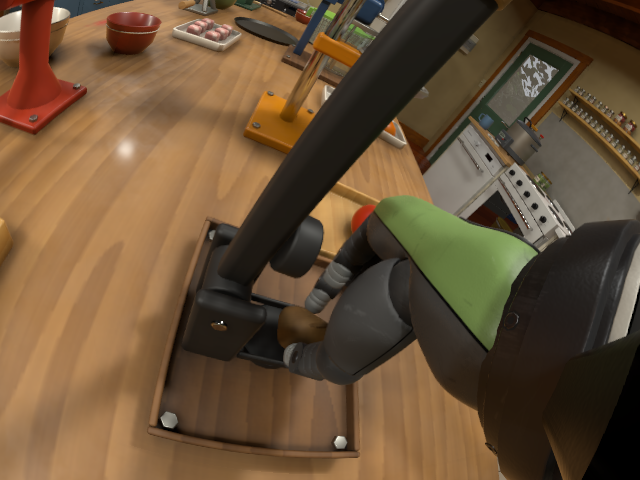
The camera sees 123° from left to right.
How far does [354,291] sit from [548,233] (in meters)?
1.667

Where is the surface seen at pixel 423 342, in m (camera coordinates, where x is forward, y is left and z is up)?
(0.072, -0.027, -0.027)

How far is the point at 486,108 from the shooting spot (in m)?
2.709

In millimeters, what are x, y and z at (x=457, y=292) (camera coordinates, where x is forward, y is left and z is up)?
(63, -32, -12)

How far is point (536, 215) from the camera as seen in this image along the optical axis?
1.339 m

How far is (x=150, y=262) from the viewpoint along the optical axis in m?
0.213

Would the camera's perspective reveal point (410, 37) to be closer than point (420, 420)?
Yes

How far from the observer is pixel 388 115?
0.252 feet

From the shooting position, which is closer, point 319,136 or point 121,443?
point 319,136

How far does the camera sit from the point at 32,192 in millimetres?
178

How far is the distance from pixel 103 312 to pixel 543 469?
238mm

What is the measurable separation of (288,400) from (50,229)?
0.233m

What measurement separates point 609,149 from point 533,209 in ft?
3.151

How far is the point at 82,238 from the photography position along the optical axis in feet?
0.620

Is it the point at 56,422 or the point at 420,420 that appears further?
the point at 420,420

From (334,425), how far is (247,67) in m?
0.625

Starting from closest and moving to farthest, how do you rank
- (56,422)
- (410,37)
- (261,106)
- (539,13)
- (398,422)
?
(410,37), (56,422), (398,422), (261,106), (539,13)

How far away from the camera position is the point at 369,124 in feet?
0.258

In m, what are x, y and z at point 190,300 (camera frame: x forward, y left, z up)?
(0.195, 0.092, -0.043)

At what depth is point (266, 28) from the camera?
83.3 centimetres

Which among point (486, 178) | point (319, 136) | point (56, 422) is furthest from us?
point (486, 178)

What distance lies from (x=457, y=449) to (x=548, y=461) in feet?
0.978

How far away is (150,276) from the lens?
206 mm
